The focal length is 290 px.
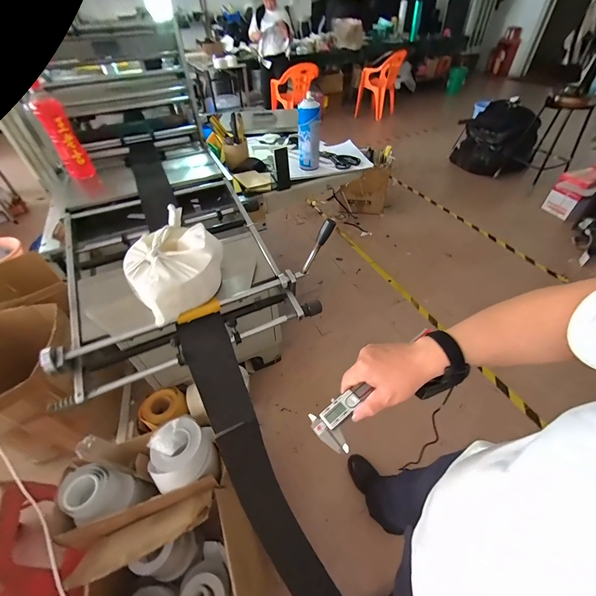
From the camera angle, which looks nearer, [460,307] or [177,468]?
[177,468]

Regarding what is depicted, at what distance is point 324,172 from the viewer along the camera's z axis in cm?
93.4

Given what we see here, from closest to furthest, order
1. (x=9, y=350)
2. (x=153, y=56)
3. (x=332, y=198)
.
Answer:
(x=153, y=56), (x=9, y=350), (x=332, y=198)

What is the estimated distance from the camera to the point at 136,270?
1.600 feet

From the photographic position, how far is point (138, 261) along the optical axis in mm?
497

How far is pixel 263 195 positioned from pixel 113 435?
4.205 ft

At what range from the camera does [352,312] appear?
5.739 ft

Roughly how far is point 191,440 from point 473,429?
3.875 feet

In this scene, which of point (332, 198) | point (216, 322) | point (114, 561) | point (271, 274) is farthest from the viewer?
point (332, 198)

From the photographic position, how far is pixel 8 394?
3.139ft

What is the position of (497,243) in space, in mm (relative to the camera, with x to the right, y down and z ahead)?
(1399, -385, 2044)

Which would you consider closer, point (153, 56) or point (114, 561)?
point (114, 561)

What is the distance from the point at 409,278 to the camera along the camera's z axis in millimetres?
2154

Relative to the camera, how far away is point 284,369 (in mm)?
1496

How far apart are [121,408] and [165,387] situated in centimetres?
38.1

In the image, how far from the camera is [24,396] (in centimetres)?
101.1

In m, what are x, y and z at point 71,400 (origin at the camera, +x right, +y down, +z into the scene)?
(-0.360, 0.162, 0.462)

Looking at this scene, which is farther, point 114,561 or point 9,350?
point 9,350

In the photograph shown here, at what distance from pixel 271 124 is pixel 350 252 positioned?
1.07 metres

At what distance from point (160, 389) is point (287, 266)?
3.689 feet

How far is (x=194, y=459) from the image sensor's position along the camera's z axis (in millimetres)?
890

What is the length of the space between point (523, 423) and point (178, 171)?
5.420 feet

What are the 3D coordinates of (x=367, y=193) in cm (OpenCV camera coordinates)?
(55.3, -83.1, 232.1)
